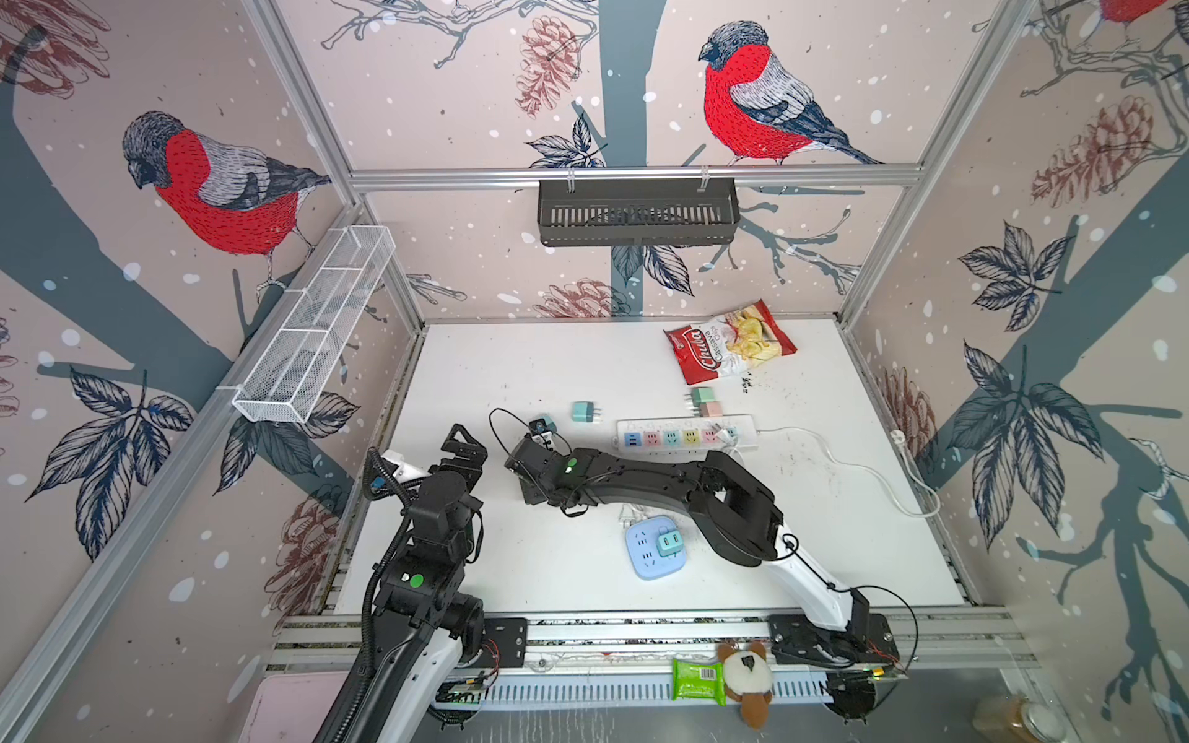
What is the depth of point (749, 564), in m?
0.55
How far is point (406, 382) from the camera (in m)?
1.14
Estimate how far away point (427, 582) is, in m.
0.54
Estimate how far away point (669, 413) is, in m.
1.03
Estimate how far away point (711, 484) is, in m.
0.60
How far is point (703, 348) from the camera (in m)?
1.13
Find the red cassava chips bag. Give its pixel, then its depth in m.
(724, 345), 1.115 m
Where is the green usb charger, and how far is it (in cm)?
(699, 395), 104.7 cm
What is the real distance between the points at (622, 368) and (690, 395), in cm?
18.2
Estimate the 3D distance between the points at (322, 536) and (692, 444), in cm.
76.1
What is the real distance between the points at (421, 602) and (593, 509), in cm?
25.2
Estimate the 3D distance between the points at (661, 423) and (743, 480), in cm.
41.9
